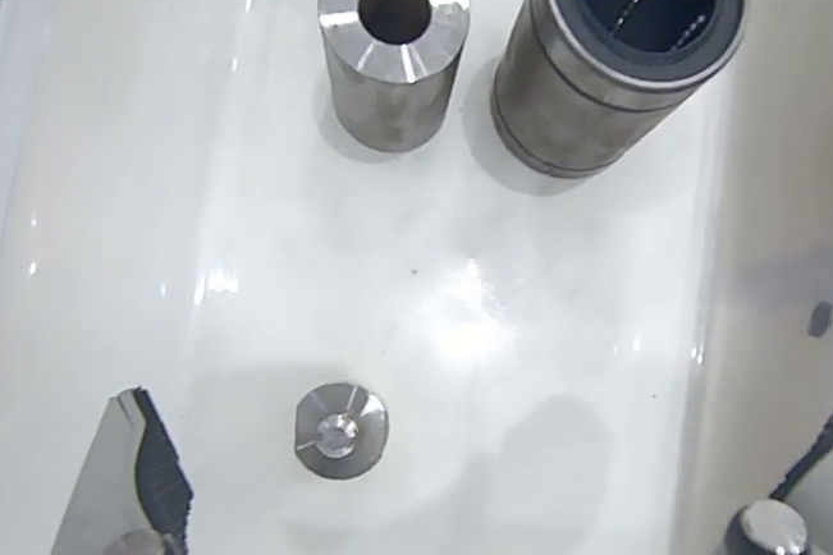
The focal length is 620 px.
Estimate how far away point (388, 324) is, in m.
0.202
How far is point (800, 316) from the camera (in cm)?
17.4
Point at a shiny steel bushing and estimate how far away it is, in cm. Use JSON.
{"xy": [390, 3], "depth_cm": 15.7}
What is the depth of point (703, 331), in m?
0.218
